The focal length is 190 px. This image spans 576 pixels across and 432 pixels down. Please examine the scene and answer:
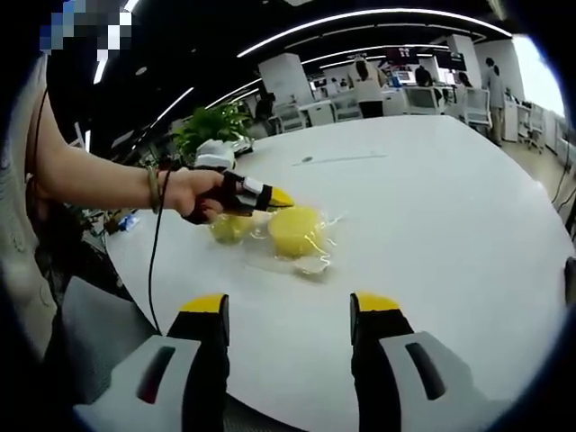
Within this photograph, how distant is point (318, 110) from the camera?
2.856 m

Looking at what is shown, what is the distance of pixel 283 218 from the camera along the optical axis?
30.0cm

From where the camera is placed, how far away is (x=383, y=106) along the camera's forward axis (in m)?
2.256

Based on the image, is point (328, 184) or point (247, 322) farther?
point (328, 184)

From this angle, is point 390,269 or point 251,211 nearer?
point 390,269

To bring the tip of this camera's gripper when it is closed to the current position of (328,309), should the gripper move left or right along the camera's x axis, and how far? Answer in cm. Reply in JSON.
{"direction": "right", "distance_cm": 3.2}

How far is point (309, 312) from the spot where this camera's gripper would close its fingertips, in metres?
0.090

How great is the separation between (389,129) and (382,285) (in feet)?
2.287

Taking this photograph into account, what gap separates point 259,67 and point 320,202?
20.420ft

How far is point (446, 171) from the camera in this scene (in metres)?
0.308

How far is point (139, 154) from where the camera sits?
4.502 metres

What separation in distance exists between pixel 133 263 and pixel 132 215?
0.539 m

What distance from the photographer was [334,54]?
4.398 m

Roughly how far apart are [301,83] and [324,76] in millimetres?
944

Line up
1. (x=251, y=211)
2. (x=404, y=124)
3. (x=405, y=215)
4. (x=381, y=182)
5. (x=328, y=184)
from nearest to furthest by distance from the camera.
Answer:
(x=405, y=215)
(x=251, y=211)
(x=381, y=182)
(x=328, y=184)
(x=404, y=124)

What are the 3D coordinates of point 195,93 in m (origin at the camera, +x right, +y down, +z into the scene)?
(-2.929, -3.749, 4.543)

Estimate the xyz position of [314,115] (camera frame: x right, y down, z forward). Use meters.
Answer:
(0.426, -1.662, 2.926)

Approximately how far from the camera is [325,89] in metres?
4.821

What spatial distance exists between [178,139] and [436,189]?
959 millimetres

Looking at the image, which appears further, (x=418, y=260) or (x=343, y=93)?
(x=343, y=93)

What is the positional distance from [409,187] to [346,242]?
182mm

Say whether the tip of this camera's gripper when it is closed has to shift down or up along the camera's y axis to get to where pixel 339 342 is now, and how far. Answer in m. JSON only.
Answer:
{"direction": "down", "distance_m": 0.074}

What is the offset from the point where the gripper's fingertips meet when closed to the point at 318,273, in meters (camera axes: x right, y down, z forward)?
(0.026, 0.023, 0.111)

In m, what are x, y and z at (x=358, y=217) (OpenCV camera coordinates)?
(0.114, 0.007, 0.300)

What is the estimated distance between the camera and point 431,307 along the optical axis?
5.51 inches

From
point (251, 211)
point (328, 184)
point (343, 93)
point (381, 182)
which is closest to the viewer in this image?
point (251, 211)

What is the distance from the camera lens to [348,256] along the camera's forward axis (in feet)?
0.802
